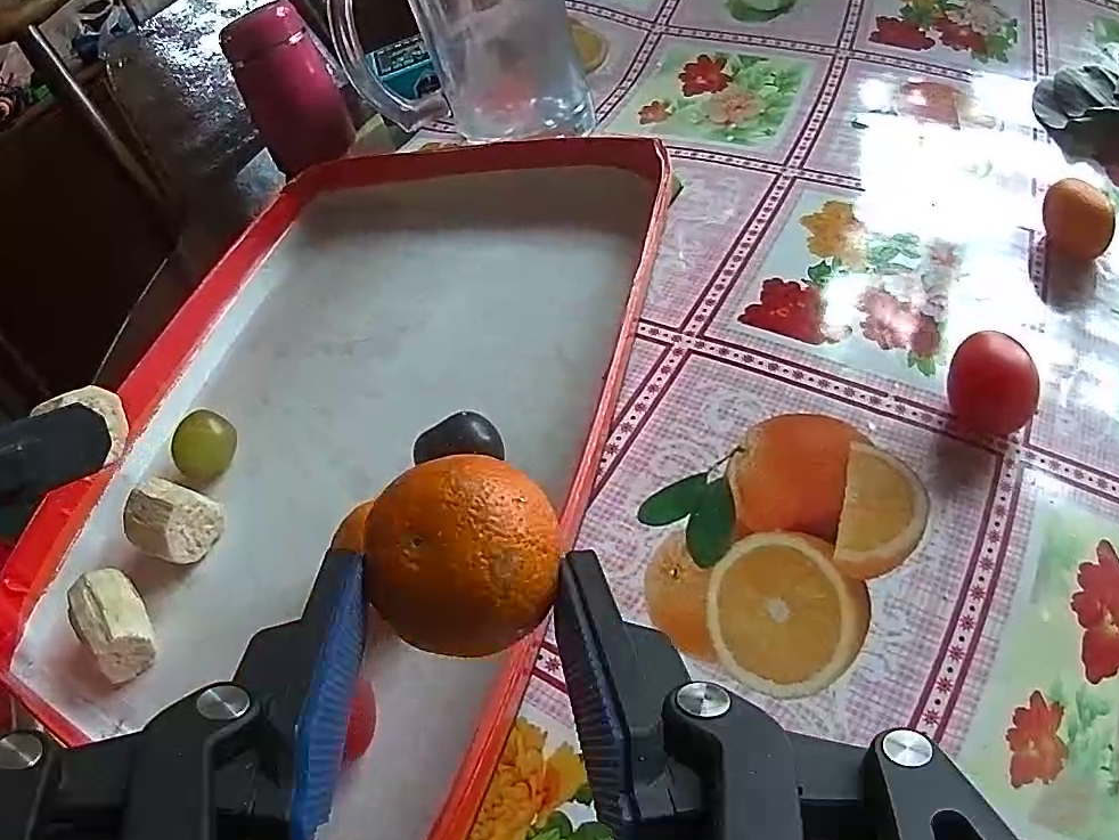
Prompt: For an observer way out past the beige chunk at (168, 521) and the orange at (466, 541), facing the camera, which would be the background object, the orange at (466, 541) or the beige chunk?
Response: the orange

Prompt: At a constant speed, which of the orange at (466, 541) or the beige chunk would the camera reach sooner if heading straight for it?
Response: the orange

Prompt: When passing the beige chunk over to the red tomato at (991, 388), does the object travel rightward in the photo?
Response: yes

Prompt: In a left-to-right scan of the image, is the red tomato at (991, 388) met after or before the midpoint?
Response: after

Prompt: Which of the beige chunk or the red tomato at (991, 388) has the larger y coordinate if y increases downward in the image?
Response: the beige chunk

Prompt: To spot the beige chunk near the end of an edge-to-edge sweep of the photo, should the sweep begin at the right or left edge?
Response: right

